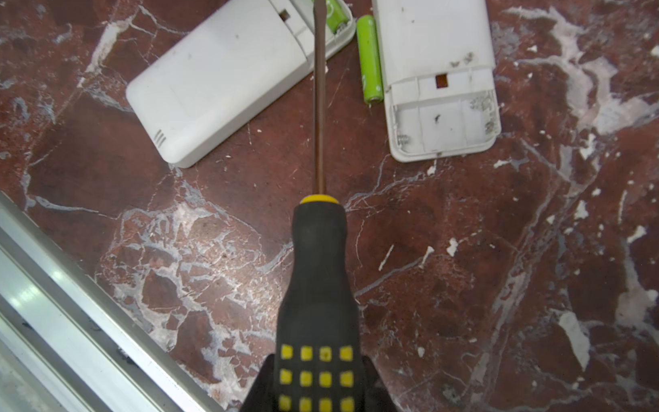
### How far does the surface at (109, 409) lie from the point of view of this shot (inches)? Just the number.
6

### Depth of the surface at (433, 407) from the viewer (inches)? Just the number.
6

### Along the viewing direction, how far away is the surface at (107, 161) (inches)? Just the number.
6

